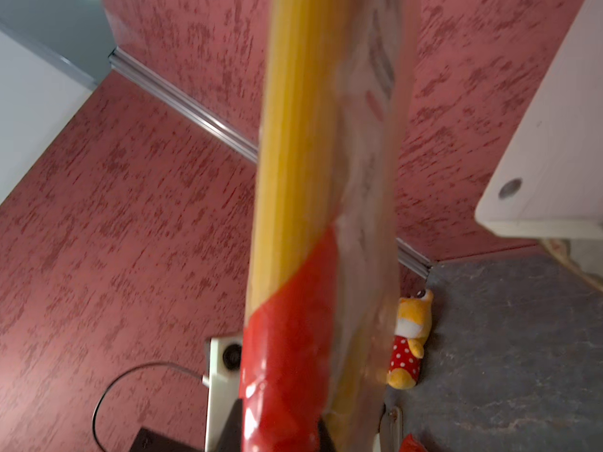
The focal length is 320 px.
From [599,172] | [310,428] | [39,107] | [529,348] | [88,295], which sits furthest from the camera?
[39,107]

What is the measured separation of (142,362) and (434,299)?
672mm

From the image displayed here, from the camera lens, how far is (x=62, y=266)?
25.65 inches

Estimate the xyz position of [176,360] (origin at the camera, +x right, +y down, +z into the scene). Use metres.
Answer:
(-0.280, 0.280, 0.689)

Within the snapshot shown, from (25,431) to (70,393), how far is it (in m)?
0.097

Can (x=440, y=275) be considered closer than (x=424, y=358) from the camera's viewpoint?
No

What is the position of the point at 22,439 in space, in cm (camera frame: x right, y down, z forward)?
(-54.7, 39.3, 57.5)

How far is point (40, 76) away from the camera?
71.9cm

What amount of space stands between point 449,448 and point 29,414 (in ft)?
2.559

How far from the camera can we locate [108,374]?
0.643 m

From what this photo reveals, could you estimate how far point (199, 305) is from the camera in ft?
2.387

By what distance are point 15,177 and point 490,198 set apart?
2.884ft

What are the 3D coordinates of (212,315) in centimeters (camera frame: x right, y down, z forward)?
(-20.9, 19.4, 73.2)

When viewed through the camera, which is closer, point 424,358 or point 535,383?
point 535,383

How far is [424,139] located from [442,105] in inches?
2.86

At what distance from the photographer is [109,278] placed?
0.677 metres

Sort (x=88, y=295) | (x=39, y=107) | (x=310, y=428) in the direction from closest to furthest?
(x=310, y=428)
(x=88, y=295)
(x=39, y=107)

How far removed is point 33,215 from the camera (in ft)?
2.139

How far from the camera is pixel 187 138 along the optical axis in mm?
794

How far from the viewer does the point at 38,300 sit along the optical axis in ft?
2.053

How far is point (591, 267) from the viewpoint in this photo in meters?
0.208

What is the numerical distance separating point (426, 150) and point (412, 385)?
43.3 cm
